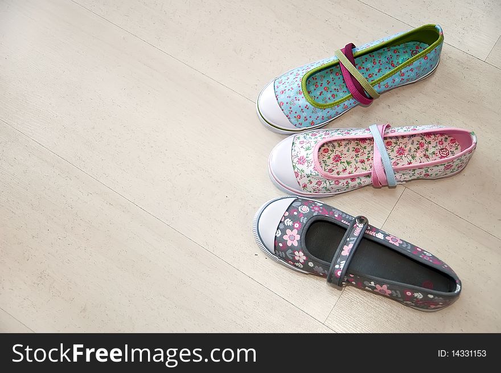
Q: How long is it, the grey floral shoe seen at 352,253? Answer in centimeters. Round it.
A: 24
Q: How long is it, the turquoise floral shoe seen at 348,79? Answer in centimeters. Round it.
A: 22
Q: How long is it, the white and pink floral shoe seen at 367,158? Answer in centimeters. Round it.
A: 23
